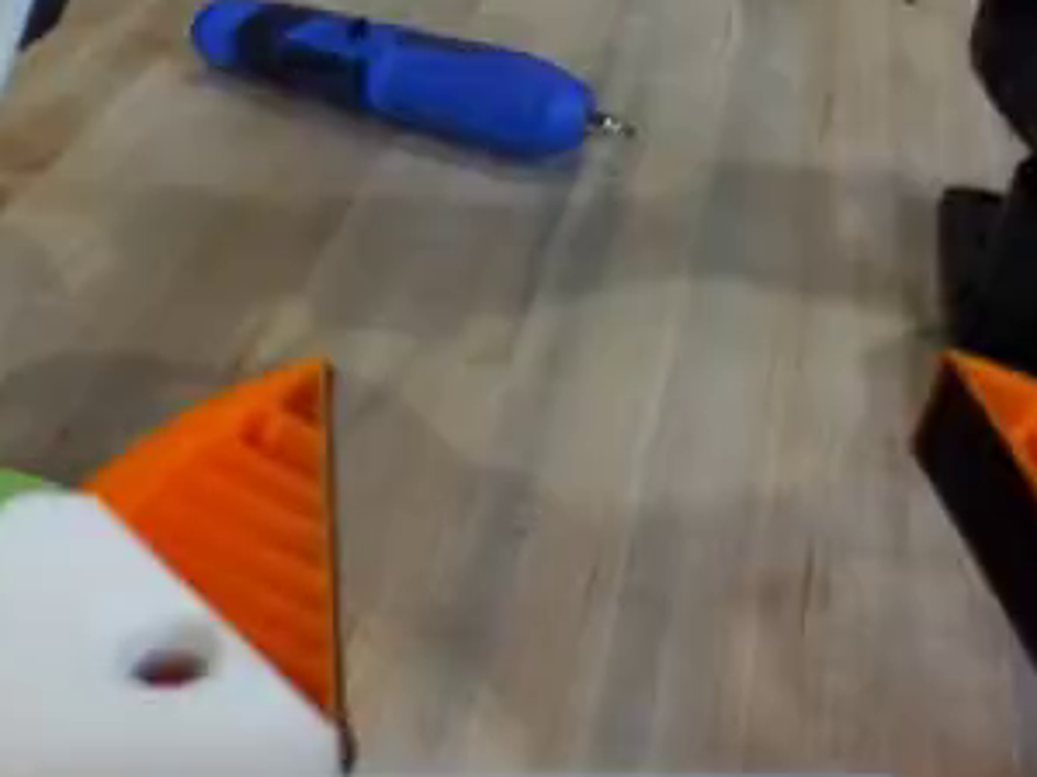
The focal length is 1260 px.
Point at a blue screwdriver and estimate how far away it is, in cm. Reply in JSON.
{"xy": [466, 91], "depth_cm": 56.7}
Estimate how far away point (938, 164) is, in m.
0.590
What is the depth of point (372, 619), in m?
0.366
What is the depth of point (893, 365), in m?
0.468
